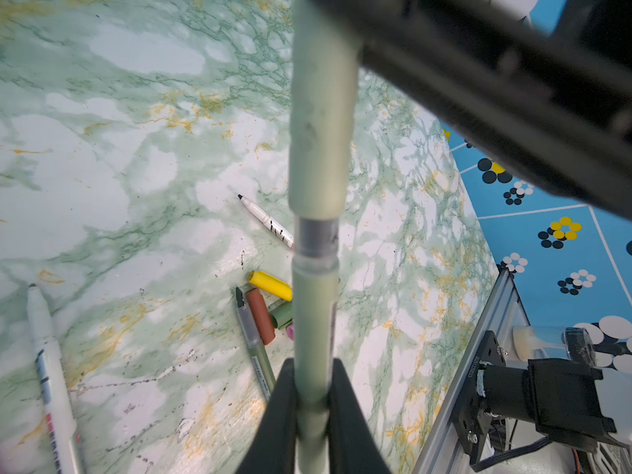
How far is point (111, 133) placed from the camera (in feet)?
0.593

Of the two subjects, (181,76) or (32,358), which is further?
(181,76)

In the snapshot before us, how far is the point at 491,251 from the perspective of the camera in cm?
60.5

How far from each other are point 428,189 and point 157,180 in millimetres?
426

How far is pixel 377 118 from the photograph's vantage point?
16.16 inches

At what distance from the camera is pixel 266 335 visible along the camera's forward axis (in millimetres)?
218

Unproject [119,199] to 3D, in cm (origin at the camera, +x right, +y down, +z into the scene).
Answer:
(-13.4, -2.5, 17.7)

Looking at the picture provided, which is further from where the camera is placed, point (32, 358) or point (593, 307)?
point (593, 307)

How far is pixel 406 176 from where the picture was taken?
431 mm

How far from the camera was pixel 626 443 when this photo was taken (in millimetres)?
296

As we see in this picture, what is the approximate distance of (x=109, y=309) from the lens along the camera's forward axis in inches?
6.49

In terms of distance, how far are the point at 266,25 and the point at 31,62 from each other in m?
0.226

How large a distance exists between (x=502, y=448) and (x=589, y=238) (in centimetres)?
41.2

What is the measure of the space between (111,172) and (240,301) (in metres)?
0.125

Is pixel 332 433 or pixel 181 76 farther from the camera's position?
pixel 181 76

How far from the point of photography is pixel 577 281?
570mm

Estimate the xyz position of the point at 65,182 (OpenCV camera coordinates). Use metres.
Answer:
(-0.156, -0.032, 0.161)
